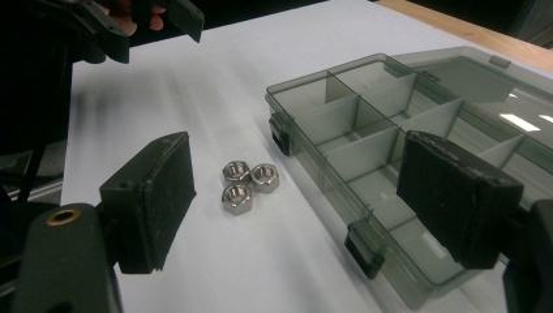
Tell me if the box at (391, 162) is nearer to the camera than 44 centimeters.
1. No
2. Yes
2

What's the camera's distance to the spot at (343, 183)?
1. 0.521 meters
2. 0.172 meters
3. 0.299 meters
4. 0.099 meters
2

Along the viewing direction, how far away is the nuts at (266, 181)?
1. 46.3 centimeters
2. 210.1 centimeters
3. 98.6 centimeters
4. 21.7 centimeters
4

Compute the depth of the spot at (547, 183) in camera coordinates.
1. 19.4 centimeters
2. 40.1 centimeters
1

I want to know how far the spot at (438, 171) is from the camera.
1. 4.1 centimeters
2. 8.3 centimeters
2

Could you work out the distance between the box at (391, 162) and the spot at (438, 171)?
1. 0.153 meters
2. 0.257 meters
1

